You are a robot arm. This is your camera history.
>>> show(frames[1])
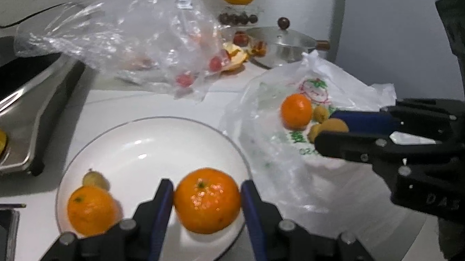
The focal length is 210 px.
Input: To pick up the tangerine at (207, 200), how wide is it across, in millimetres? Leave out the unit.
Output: 38
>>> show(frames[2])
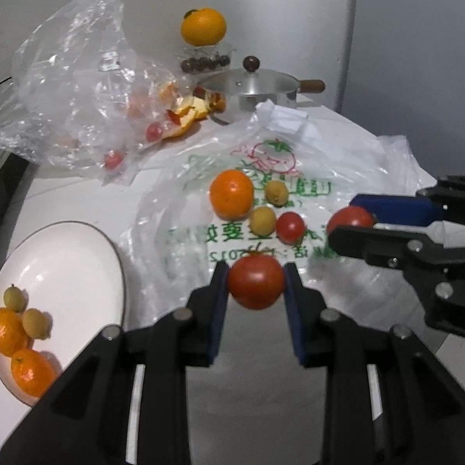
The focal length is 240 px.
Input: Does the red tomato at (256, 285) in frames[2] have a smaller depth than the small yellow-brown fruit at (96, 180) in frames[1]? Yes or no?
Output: yes
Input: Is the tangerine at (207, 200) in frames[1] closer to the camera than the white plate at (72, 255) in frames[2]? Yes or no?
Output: yes
